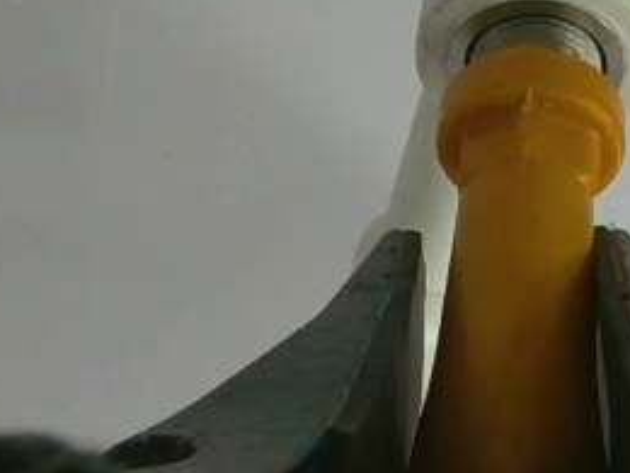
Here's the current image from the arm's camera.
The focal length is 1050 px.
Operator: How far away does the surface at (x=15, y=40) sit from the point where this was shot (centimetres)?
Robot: Roughly 58.5 cm from the viewpoint.
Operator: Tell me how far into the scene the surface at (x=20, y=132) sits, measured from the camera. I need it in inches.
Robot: 24.2 in, roughly.
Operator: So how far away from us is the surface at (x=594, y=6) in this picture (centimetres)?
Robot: 15.0 cm.
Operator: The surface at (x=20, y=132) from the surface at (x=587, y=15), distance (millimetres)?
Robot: My estimate is 503 mm.
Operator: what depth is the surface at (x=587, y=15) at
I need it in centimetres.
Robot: Looks like 15.2 cm.
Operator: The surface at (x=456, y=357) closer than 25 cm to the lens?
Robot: yes
